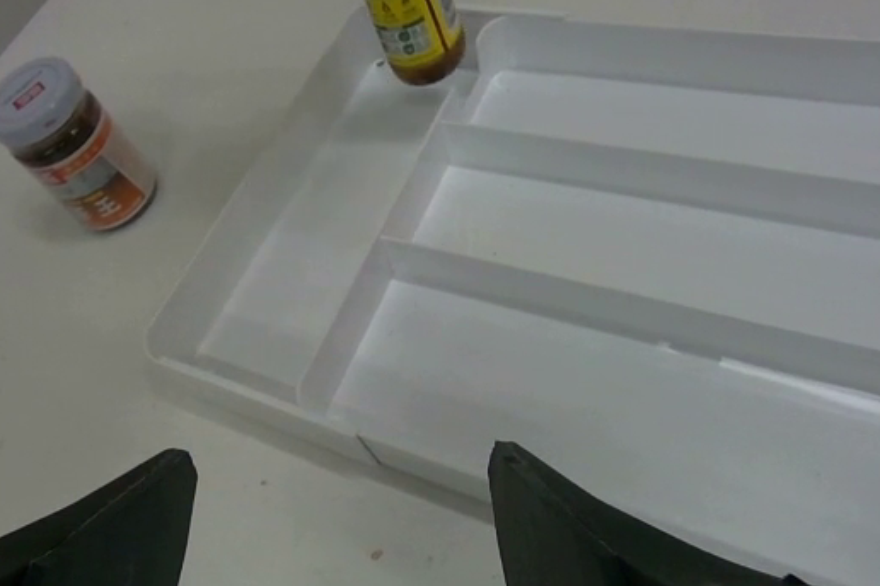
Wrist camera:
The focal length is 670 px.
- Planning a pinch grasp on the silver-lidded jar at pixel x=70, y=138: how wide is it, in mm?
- approx. 58 millimeters
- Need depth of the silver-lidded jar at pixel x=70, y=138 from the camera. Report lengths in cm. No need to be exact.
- approx. 39 centimeters
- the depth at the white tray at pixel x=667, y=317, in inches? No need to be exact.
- approx. 12 inches
